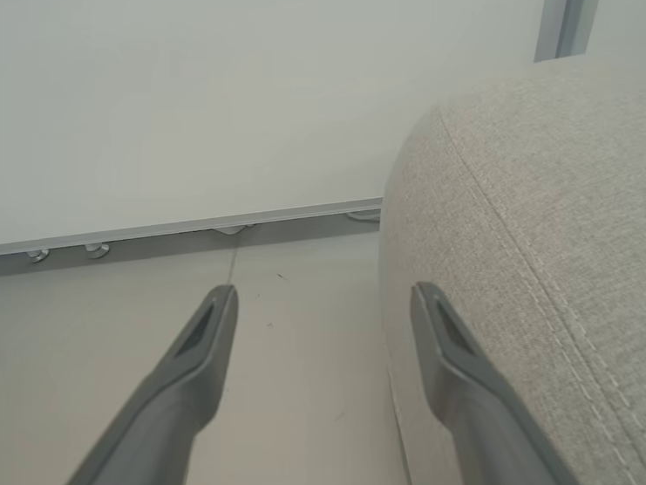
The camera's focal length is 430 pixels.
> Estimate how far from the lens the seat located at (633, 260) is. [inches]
5.9 in
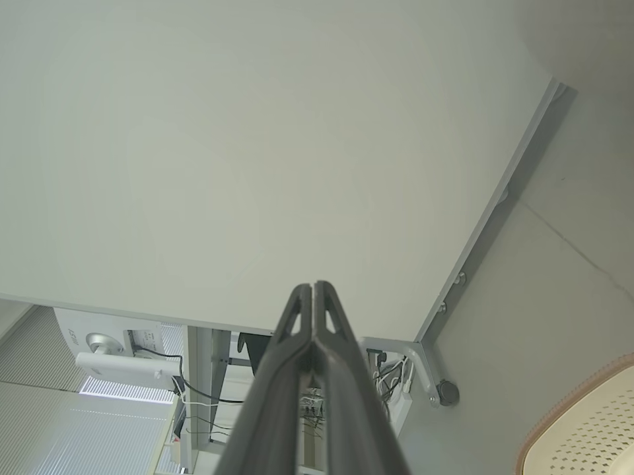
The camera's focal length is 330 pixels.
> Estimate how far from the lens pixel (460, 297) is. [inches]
36.4 in
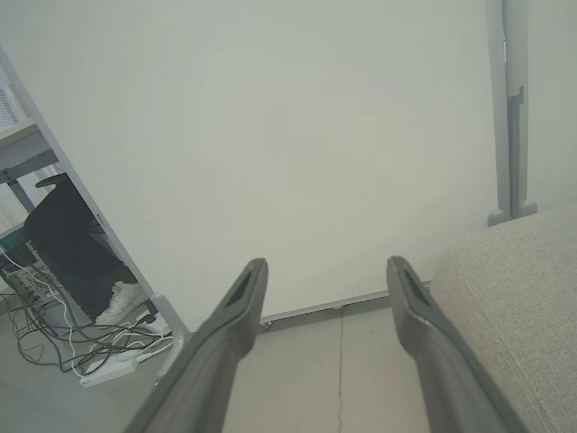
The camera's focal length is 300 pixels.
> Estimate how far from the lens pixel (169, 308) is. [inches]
36.5 in
